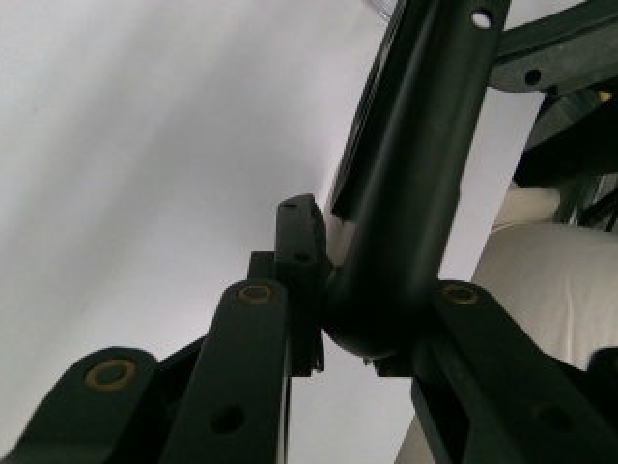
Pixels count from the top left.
> I'd like the distance from the camera to pixel 335,116. Say it as you would aloud.
ten inches
> Can you tell how far pixel 39,118 is from the camera? Say it as you would aloud.
seven inches
> Checking: how far is pixel 0,406 from my camera right now? Say it as you would aloud.
seven inches
